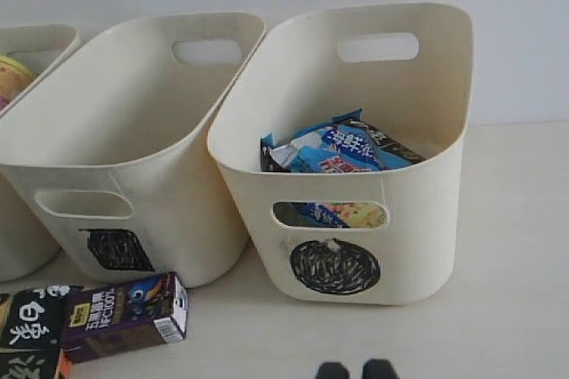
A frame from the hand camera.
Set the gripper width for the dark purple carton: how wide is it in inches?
2.2 inches
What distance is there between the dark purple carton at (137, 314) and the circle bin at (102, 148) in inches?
7.8 inches
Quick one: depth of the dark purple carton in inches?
17.1 inches
